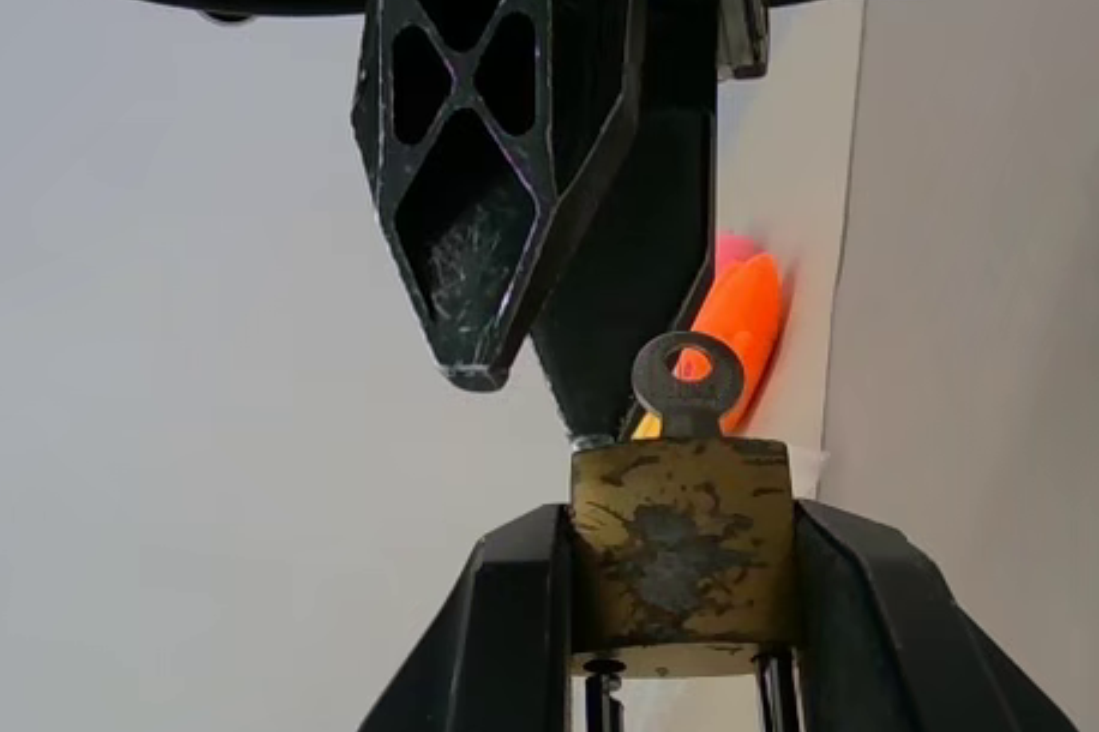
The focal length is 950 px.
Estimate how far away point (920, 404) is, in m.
0.329
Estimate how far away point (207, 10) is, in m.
0.146
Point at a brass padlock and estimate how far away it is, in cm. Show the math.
Pixel: (682, 514)
Edges: (680, 334), (686, 675)
Apparent size = √((686 - 680)² + (675 - 334)²) = 341 px
Real size ≈ 3.6 cm
Distance = focal length × real size / apparent size = 950 × 3.6 / 341 = 10.0 cm
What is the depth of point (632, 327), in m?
0.123
